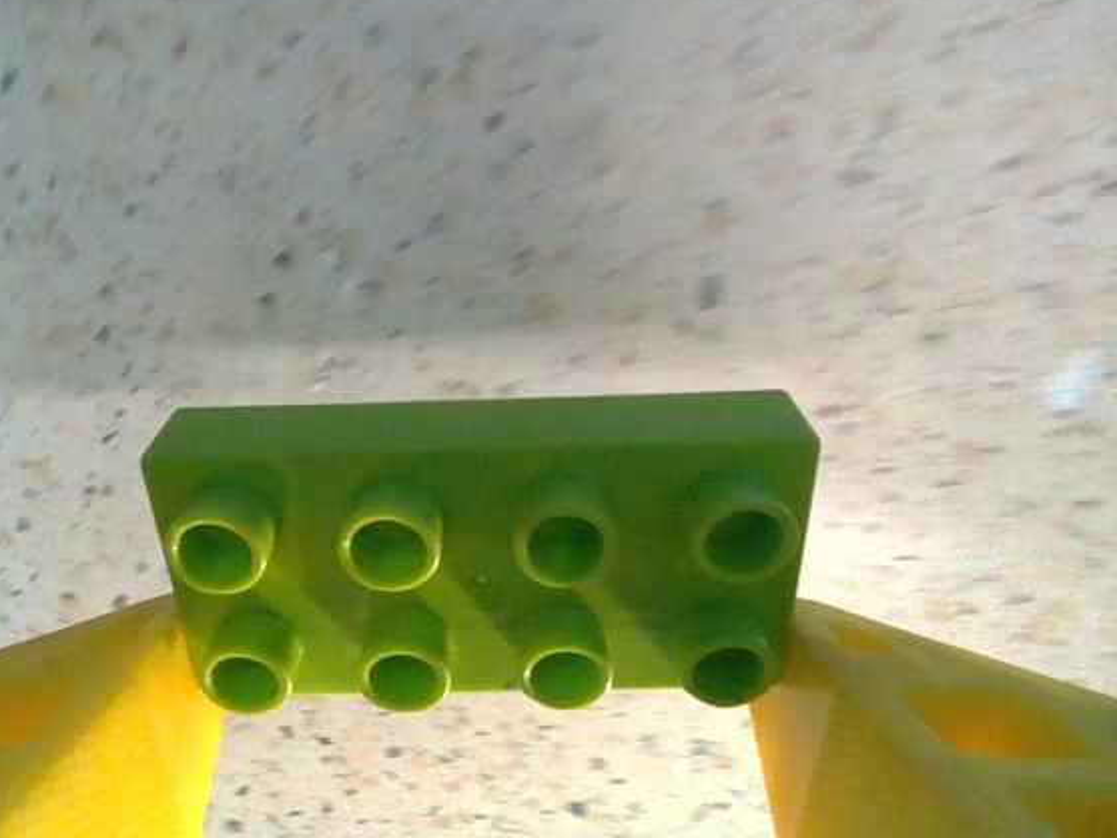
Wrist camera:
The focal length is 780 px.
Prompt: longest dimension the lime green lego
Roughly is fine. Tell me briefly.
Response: It's 6 centimeters long.

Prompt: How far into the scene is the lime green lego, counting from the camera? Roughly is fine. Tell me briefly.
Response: Roughly 8 centimeters.

